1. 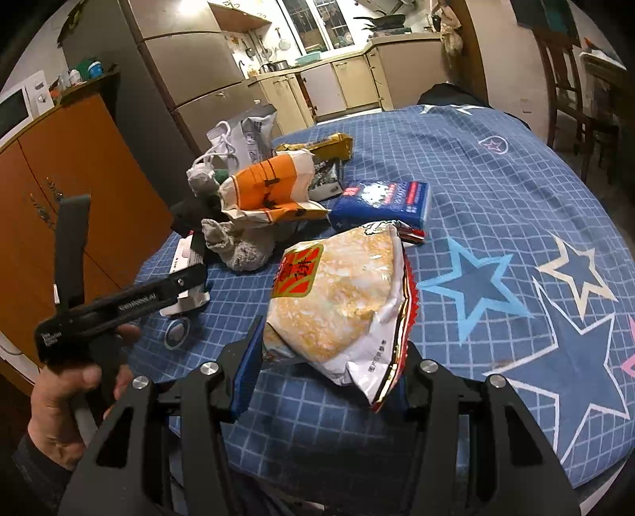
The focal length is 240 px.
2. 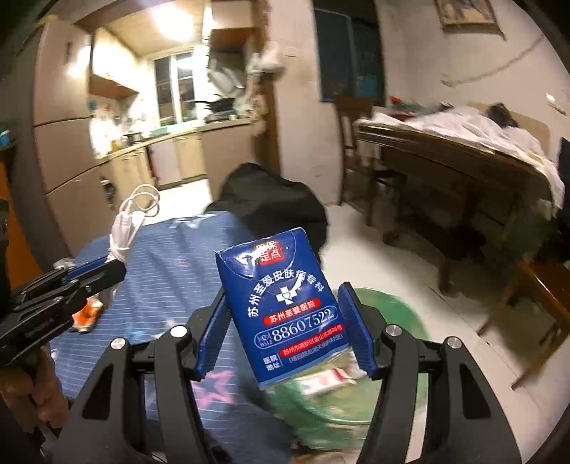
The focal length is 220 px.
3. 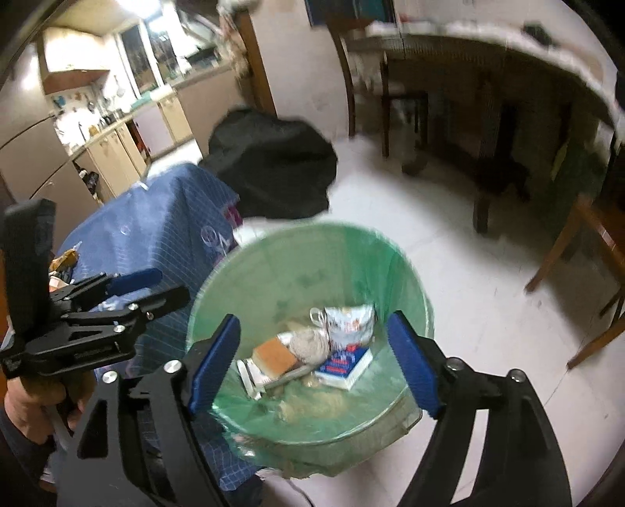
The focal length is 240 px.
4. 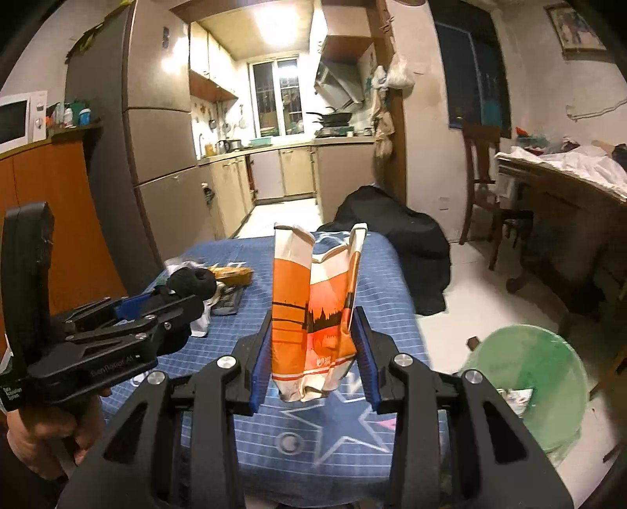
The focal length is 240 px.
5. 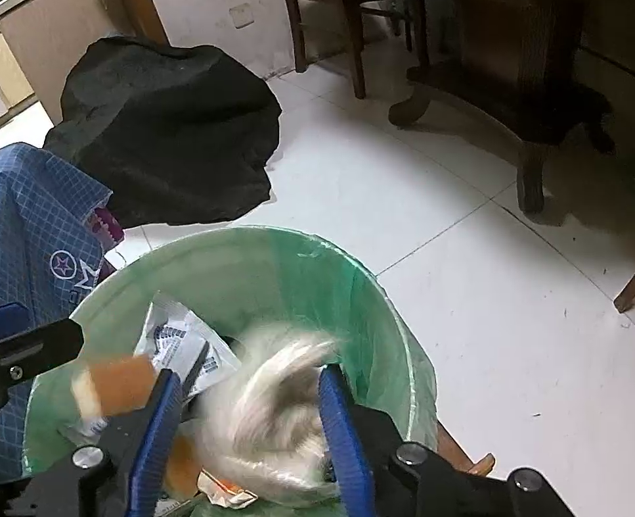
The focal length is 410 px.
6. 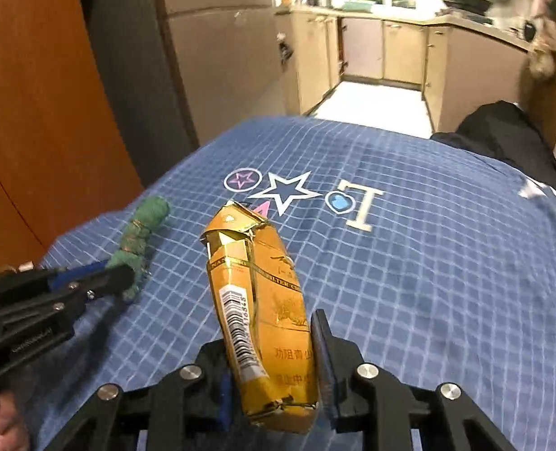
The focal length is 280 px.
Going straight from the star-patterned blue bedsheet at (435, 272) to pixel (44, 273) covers 30.1 centimeters.
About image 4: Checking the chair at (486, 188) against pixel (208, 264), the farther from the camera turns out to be the chair at (486, 188).
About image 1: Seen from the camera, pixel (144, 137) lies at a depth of 70.7 centimeters.
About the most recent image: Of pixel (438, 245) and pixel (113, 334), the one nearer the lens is pixel (113, 334).
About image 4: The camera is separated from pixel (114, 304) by 14.6 centimeters.
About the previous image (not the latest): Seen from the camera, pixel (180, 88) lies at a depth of 107.1 centimeters.
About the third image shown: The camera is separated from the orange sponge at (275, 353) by 28.9 centimeters.
